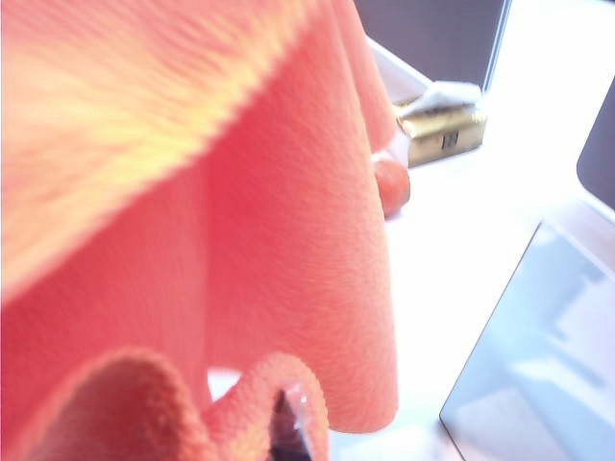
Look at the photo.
[request] What's the as-the-crow-flies distance from pixel column 518, row 386 to pixel column 493, row 69? (in cm) Roughly is fine. Number only.
[reply] 56
[request] Is pixel column 505, row 217 nearer than 40cm to the camera or not?
[reply] No.
[request] Pixel column 457, row 169 is further than pixel column 463, row 254 by how much? (in cm) Roughly is fine. Number only.
[reply] 13
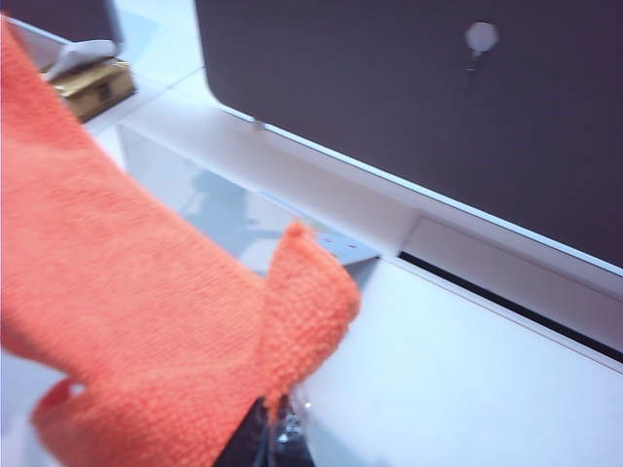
[request] What's the as-the-crow-flies distance from pixel column 355, row 60 to pixel column 501, row 395? (in cm) Roughly is fine. Number only.
[reply] 44
[request] Is pixel column 190, row 305 nearer than 27cm to the camera or not?
[reply] Yes.
[request] Pixel column 501, row 395 is further than pixel column 201, row 194 by how much? (in cm) Roughly is fine. Number only.
[reply] 12
